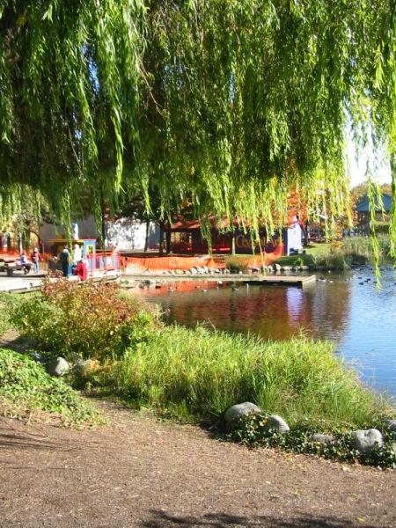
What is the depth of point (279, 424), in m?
7.598
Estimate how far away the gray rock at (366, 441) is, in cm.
711.3
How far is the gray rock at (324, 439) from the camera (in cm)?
734.8
